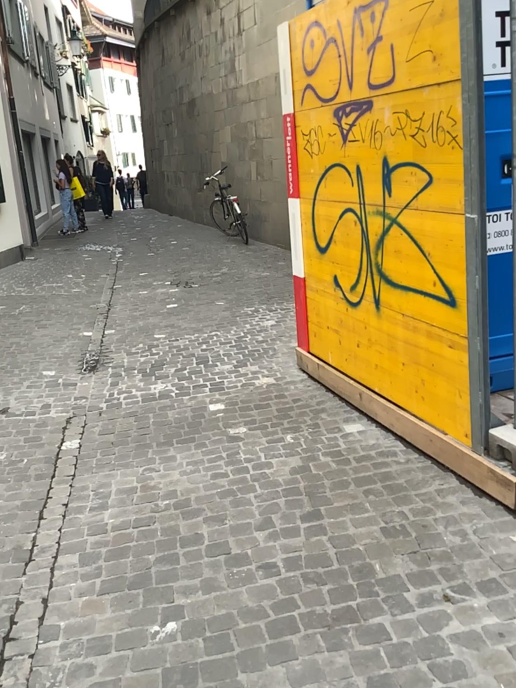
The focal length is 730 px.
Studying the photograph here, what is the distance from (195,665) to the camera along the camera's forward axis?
7.28ft

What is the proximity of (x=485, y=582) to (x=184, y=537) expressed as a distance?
117 centimetres

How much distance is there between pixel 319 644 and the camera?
225 centimetres

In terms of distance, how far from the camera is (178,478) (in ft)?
11.5

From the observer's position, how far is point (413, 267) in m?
3.34

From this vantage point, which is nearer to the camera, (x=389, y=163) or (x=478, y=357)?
(x=478, y=357)

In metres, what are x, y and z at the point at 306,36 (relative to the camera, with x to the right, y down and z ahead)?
(0.26, -1.69, 4.05)

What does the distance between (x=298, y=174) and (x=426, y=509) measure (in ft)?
7.47

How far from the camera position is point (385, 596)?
8.02 ft

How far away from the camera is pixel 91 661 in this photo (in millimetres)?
2282

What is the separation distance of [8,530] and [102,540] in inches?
17.3

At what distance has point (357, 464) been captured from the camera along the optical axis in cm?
344

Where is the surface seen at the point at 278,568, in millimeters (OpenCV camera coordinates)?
(74, 822, 2676)

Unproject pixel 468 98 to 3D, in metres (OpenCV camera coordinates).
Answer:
(0.78, -0.91, 2.72)

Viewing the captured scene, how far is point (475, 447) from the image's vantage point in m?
3.10

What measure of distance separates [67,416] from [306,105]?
7.53ft

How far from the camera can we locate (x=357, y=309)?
13.1 ft

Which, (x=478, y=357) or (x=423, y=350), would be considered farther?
(x=423, y=350)

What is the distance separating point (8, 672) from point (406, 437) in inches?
81.2

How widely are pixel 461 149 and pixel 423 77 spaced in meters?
0.41
